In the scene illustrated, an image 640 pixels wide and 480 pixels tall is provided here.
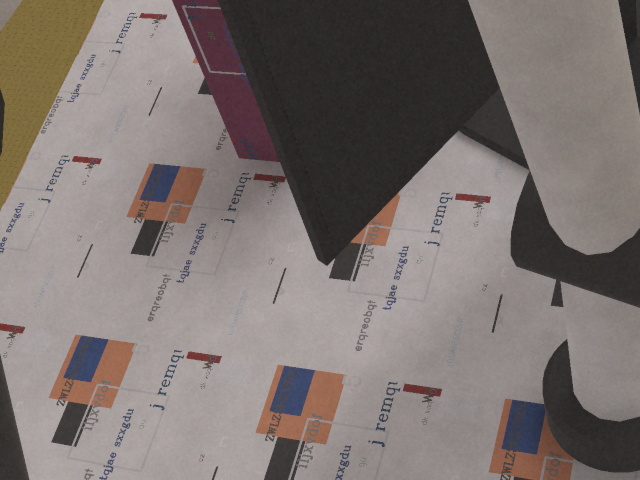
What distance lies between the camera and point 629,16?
932 mm

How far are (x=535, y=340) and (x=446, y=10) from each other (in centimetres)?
23.2

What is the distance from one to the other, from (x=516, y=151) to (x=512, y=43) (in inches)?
18.36

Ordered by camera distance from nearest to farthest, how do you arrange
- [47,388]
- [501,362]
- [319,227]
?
[319,227] → [501,362] → [47,388]

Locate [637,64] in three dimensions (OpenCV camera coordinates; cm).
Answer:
(23.0, -12.7, 94.2)

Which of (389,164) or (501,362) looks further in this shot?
(501,362)

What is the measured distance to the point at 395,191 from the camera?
789 millimetres

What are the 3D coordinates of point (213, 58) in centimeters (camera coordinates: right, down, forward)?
(-7.3, -12.5, 89.1)

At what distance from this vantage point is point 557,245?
62.5 centimetres

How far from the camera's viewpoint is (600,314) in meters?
0.67

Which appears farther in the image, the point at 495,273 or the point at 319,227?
the point at 495,273

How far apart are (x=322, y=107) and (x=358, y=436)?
0.24 m

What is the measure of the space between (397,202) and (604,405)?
0.24 metres

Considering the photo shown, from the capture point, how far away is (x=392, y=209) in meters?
0.93

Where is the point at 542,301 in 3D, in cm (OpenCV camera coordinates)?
(14.7, 4.1, 85.7)

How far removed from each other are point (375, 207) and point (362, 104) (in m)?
0.09

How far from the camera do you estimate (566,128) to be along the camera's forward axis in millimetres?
508

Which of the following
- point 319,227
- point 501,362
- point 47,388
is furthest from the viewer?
point 47,388

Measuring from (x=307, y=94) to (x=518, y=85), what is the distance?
0.20 metres

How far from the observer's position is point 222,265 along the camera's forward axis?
0.93 metres

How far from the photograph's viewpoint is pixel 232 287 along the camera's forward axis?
0.92 m

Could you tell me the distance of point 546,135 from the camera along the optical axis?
0.52 meters

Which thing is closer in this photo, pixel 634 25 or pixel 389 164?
pixel 389 164
